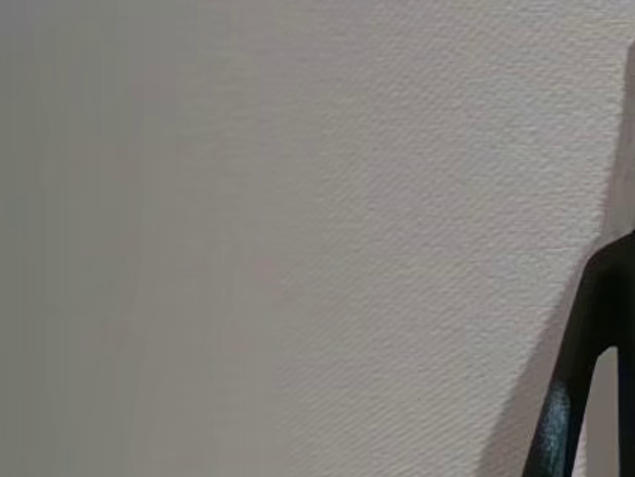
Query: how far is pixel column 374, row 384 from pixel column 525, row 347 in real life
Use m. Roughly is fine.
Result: Straight line: 0.05 metres.
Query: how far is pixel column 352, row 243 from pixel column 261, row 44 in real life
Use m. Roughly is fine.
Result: Straight line: 0.05 metres.
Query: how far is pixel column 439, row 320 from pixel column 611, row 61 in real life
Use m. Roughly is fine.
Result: Straight line: 0.07 metres.
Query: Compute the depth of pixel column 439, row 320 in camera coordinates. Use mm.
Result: It's about 195 millimetres away.
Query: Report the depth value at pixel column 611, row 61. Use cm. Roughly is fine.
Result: Somewhere near 15 centimetres.
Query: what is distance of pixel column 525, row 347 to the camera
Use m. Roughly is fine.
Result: Somewhere near 0.18 metres.
